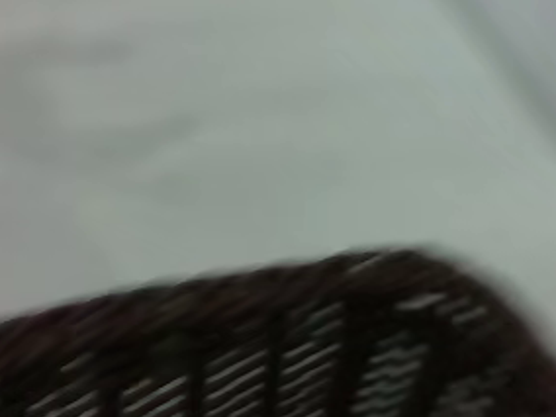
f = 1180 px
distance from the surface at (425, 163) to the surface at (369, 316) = 26.3 centimetres
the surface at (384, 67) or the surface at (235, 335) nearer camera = the surface at (235, 335)
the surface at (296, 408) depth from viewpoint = 38.4 centimetres
